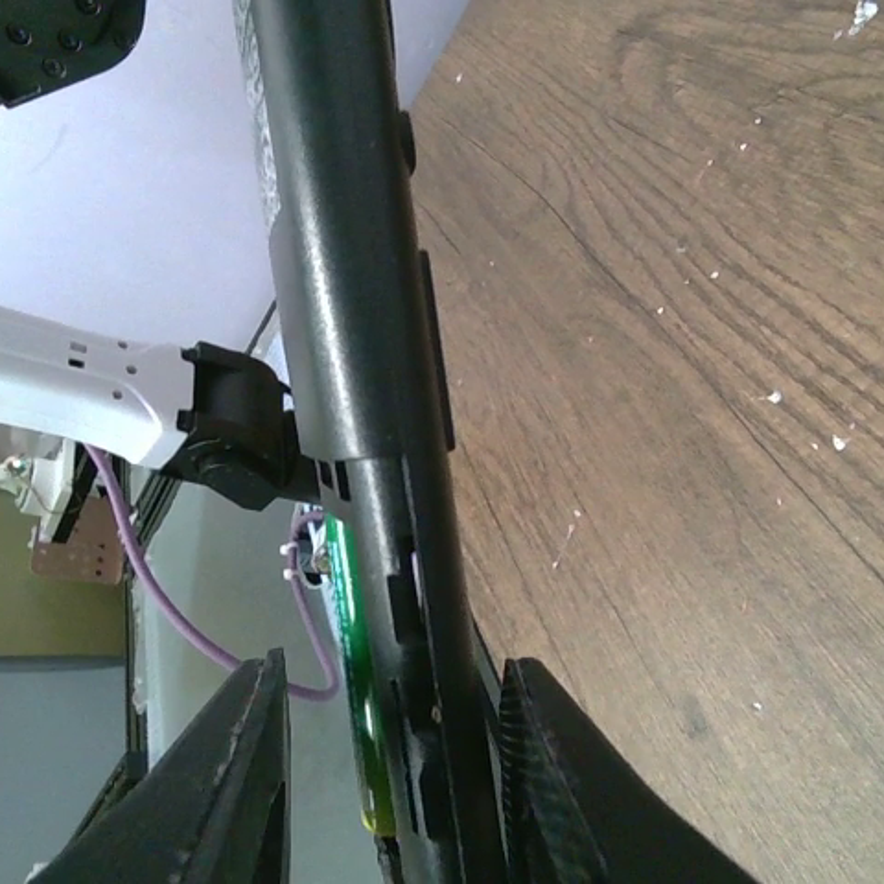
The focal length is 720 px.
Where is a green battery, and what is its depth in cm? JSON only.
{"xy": [339, 544], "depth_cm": 8.2}
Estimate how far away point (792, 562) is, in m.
0.27
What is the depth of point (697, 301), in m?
0.33
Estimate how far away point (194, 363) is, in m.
0.43
